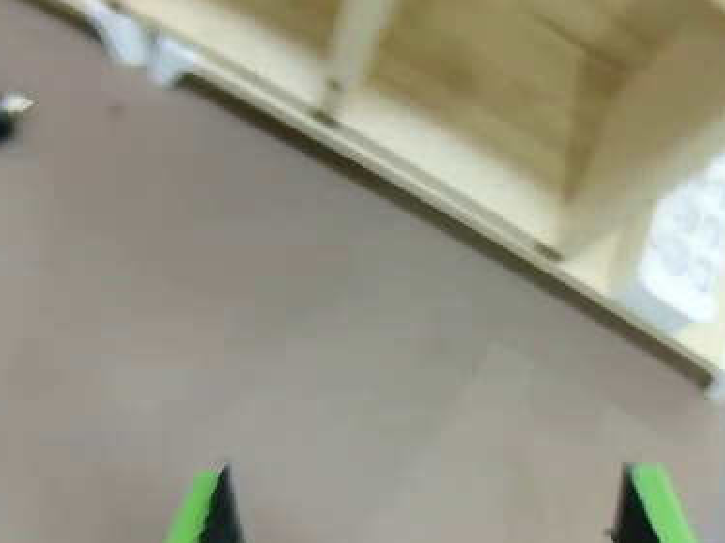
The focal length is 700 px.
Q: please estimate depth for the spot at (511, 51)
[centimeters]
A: Approx. 54.2 centimeters
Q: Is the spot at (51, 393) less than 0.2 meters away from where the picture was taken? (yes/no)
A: No
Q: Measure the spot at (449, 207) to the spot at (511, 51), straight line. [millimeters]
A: Approx. 146 millimeters
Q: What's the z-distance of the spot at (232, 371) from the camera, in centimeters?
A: Approx. 48.8 centimeters
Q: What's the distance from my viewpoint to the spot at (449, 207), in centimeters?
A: Approx. 51.5 centimeters
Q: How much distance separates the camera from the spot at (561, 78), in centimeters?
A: Approx. 54.4 centimeters
